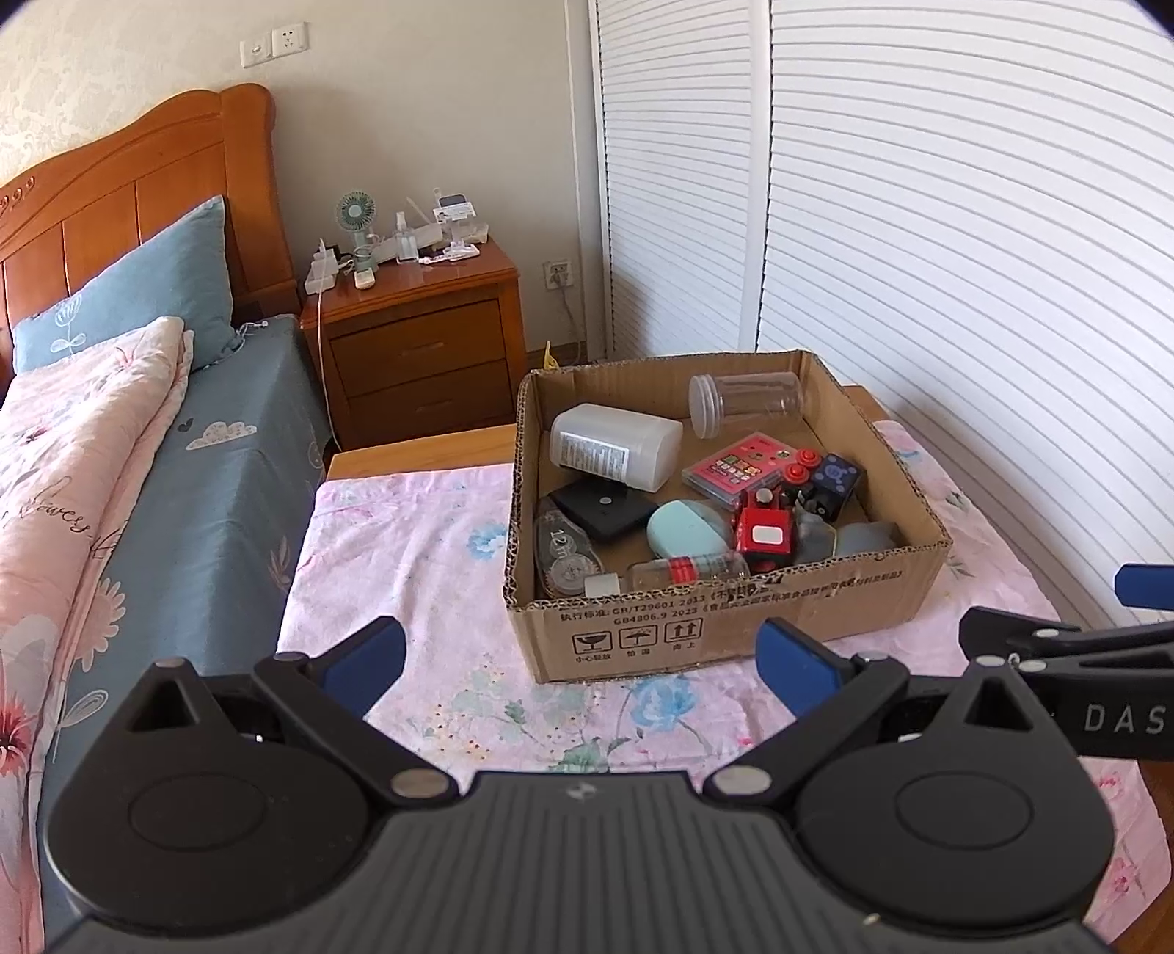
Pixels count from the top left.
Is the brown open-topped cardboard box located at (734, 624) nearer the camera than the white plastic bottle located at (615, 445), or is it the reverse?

brown open-topped cardboard box

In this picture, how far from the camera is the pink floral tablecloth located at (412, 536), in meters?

0.405

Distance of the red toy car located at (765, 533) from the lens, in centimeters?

29.9

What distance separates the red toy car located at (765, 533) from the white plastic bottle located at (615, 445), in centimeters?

12.5

